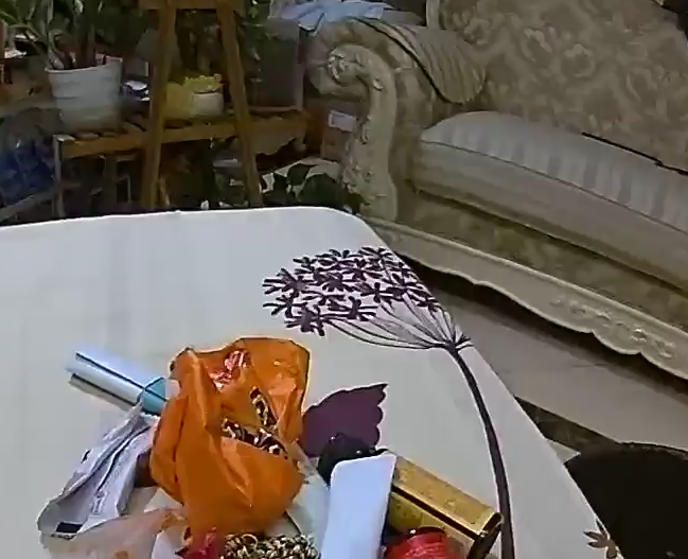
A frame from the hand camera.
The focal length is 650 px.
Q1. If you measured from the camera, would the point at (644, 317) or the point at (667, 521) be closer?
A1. the point at (667, 521)

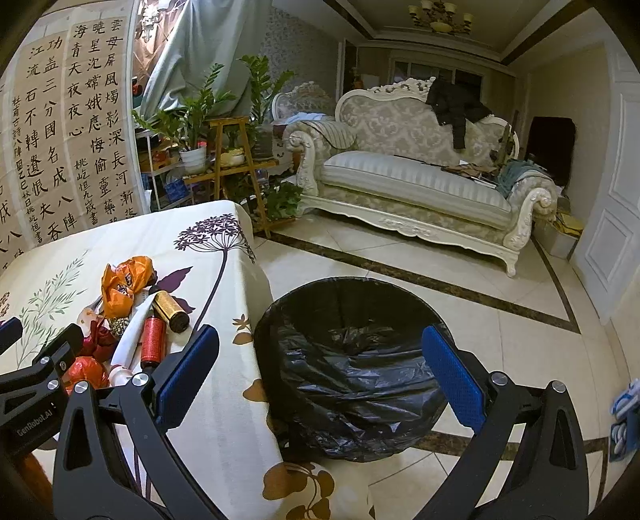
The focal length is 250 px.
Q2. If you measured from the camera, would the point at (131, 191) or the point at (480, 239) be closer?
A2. the point at (131, 191)

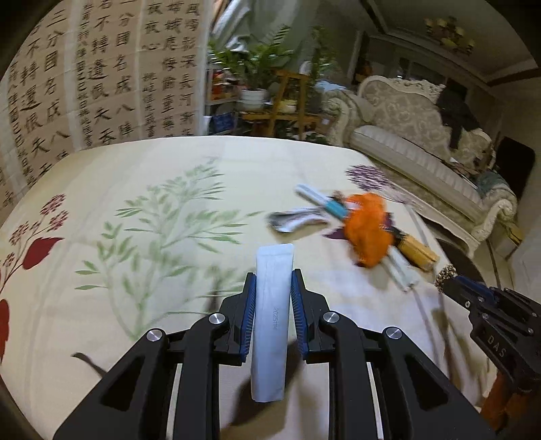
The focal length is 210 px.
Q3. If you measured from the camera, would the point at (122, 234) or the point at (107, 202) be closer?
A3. the point at (122, 234)

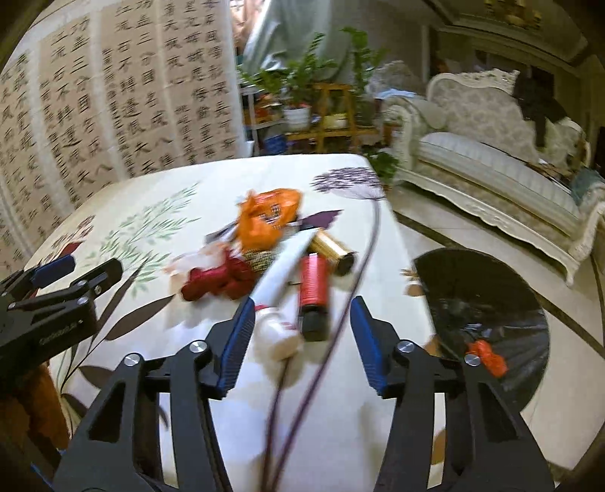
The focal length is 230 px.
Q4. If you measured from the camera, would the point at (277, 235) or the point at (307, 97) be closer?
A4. the point at (277, 235)

